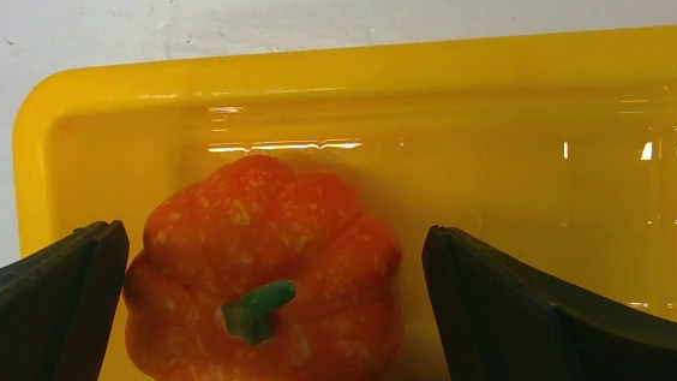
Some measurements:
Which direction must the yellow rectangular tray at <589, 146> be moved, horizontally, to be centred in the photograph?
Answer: Left.
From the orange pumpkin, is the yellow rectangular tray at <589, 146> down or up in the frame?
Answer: Up.
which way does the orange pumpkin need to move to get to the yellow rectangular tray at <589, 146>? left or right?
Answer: Right.
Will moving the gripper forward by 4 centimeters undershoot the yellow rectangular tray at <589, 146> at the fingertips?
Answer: No.
